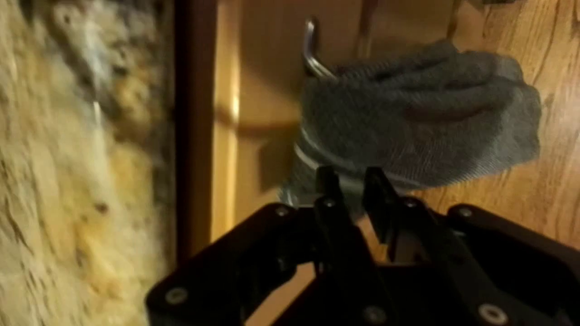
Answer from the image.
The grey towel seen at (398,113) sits 192 millimeters from the camera.
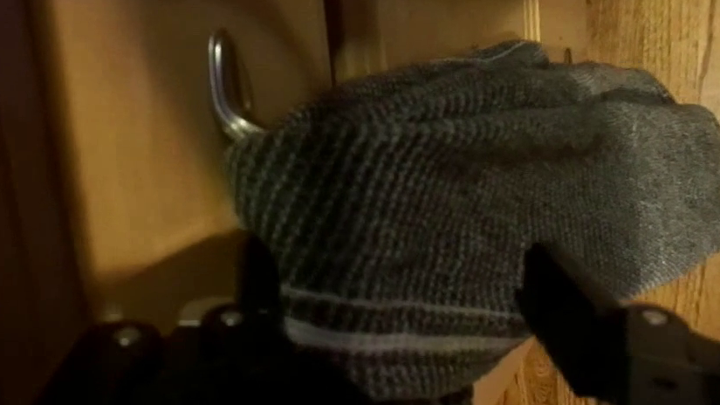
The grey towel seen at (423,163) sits 171 millimeters from the camera.
